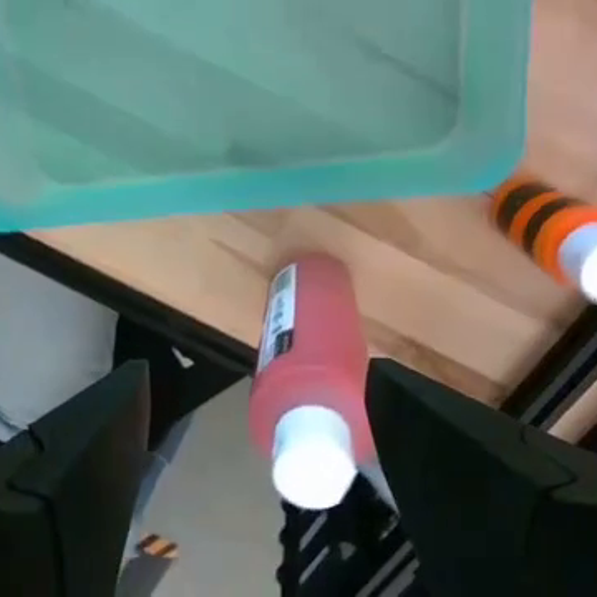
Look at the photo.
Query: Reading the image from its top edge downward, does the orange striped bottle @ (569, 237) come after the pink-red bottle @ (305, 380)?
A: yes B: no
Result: B
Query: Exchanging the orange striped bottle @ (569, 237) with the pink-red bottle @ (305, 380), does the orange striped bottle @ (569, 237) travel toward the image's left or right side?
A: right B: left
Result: B
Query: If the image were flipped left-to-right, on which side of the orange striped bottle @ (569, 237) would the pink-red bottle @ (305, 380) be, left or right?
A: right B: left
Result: A
